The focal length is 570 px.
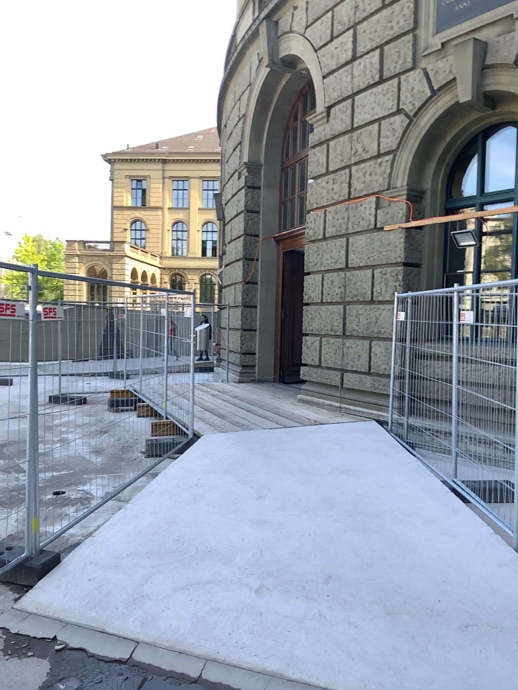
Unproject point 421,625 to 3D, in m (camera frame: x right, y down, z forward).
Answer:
(0.86, 1.52, 3.03)

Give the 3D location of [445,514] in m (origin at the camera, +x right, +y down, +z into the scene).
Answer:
(1.47, 1.40, 4.52)

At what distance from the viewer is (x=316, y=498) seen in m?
4.77

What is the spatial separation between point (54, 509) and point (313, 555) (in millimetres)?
2185

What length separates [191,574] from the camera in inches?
139

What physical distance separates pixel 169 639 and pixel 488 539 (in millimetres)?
2417

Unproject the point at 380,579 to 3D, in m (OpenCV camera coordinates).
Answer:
(0.75, 1.47, 3.49)

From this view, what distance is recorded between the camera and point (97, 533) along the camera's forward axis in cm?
409

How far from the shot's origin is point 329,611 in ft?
10.3

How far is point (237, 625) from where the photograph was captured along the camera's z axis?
304 cm

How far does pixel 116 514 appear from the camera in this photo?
174 inches

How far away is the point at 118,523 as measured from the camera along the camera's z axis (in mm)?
4211

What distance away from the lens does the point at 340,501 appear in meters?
4.72

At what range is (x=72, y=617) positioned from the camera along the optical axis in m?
3.05
